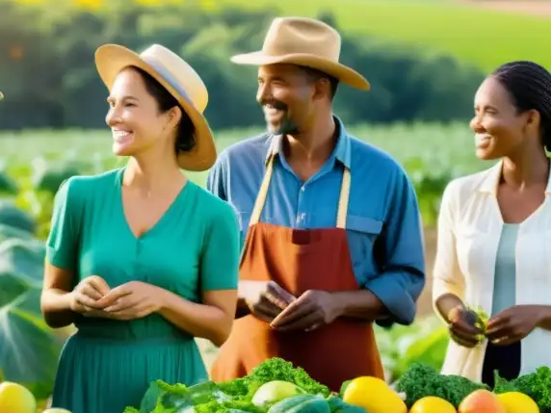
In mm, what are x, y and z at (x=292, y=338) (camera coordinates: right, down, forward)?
(53, 418, 4411)

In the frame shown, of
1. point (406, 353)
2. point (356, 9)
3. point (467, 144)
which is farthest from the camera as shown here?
point (356, 9)

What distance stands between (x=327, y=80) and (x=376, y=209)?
439 millimetres

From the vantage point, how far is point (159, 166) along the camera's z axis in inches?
153

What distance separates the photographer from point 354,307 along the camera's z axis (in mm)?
4310

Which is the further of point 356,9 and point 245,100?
point 356,9

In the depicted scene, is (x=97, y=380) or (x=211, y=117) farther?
(x=211, y=117)

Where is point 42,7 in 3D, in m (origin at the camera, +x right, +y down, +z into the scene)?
(-6.87, -5.90, 40.88)

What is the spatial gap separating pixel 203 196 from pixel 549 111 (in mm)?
1205

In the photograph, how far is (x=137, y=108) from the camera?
12.5 feet

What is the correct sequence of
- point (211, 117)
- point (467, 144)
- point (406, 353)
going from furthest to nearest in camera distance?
point (211, 117), point (467, 144), point (406, 353)

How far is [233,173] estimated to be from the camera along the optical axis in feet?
14.9

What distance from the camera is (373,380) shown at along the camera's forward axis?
362 cm

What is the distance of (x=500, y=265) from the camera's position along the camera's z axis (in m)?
4.46

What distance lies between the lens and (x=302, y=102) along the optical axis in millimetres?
4344

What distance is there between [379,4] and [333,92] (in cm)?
4199

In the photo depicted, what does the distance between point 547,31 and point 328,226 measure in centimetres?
4193

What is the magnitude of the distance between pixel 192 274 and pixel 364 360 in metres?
0.87

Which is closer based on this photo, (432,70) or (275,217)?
(275,217)

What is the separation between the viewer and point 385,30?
44.1 meters

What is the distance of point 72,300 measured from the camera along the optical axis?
3.74m

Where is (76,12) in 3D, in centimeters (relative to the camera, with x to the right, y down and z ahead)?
(-588, -576, 4097)

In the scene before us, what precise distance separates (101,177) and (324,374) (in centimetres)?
101
